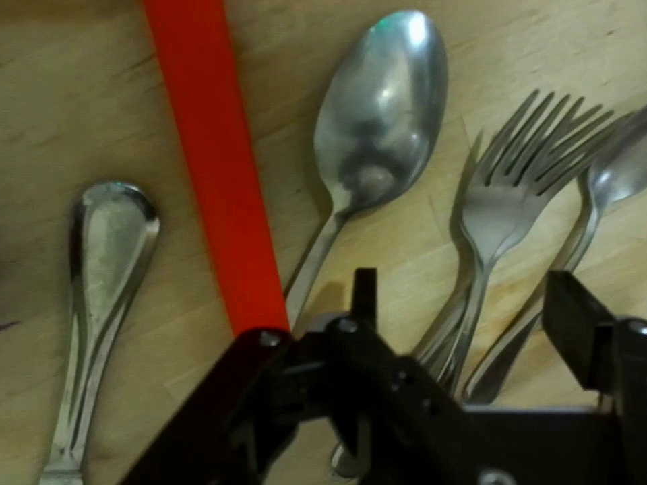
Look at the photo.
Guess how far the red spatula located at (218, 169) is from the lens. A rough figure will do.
The distance between the lens and the red spatula located at (218, 169) is 15cm.
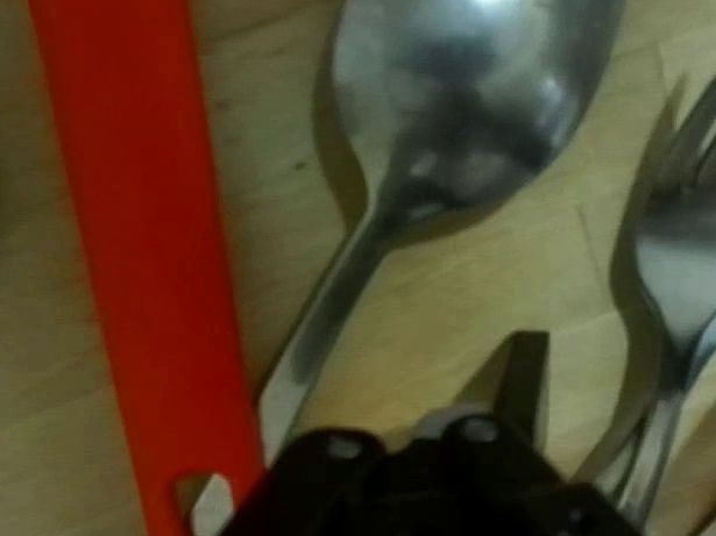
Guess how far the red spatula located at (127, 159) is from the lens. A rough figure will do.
The distance between the lens and the red spatula located at (127, 159) is 13cm.
